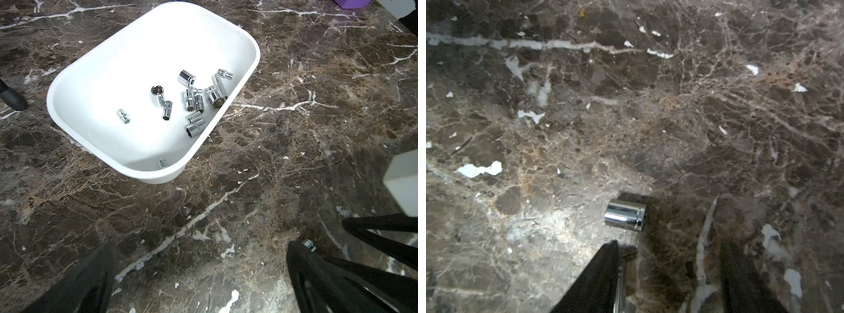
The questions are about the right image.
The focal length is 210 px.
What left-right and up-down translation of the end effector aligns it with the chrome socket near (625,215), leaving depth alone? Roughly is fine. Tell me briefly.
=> 2cm to the left and 0cm up, roughly.
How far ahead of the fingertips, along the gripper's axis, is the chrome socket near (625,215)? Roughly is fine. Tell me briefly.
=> 2cm forward.
